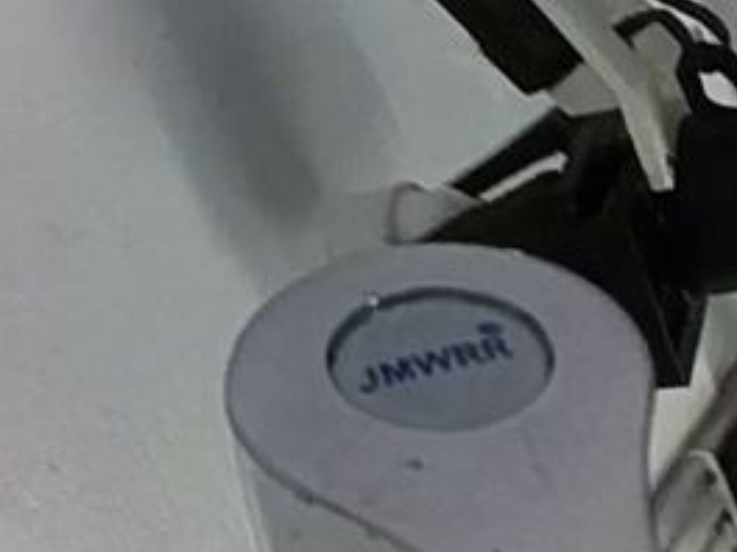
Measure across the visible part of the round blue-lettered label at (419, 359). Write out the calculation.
True size ≈ 1.8 cm
Edge pixels: (330, 359), (551, 359)
Size in the image = 551 - 330 = 221 px
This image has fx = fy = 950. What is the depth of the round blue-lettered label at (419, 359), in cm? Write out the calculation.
Depth = focal length × true size / size in the image = 950 × 1.8 / 221 = 7.7 cm
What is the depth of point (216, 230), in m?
0.33
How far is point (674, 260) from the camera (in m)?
0.27
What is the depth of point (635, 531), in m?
0.06
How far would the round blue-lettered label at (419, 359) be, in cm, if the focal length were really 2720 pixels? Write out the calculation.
Depth = focal length × true size / size in the image = 2720 × 1.8 / 221 = 22.2 cm
